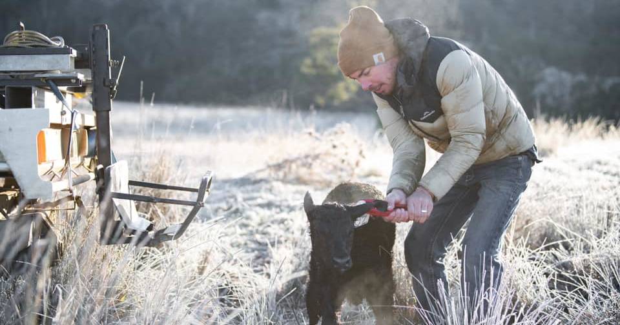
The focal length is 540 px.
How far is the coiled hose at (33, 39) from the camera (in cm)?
303.9
